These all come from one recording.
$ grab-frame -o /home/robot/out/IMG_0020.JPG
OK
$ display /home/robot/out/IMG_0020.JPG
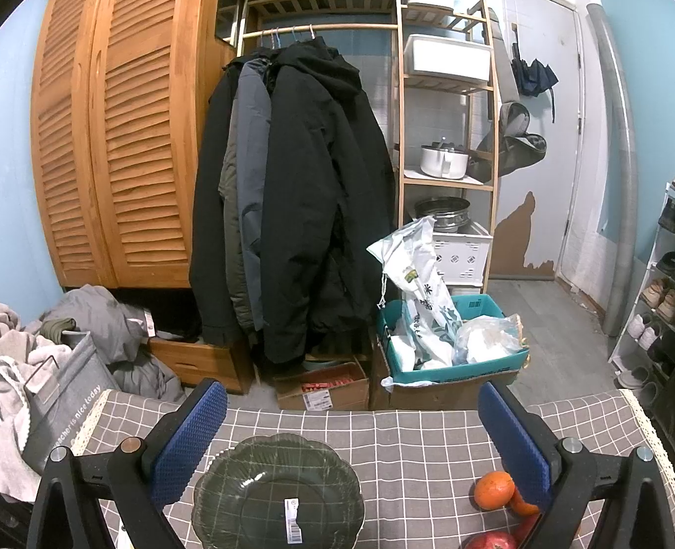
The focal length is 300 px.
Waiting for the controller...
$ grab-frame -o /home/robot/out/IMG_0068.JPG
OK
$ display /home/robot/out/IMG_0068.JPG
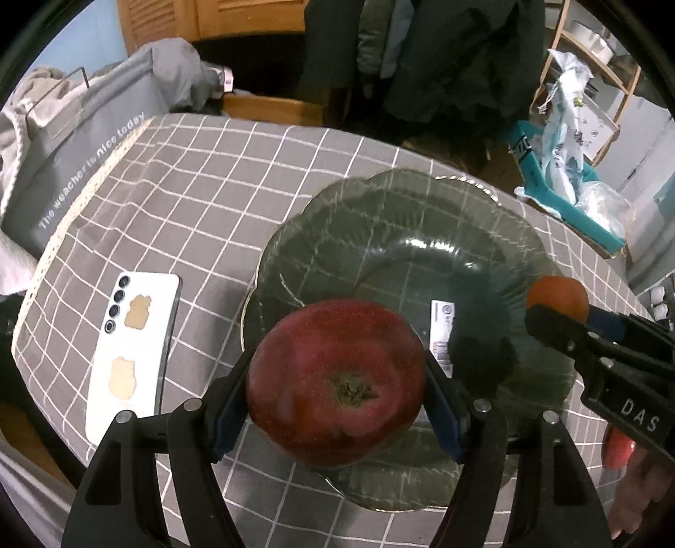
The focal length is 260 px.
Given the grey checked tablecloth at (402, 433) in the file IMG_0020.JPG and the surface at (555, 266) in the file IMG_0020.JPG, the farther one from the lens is the surface at (555, 266) in the file IMG_0020.JPG.
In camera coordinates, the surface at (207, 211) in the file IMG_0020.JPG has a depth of 63 centimetres.
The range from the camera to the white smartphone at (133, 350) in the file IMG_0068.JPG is 15 centimetres.
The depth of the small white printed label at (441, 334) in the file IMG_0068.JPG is 19 centimetres.
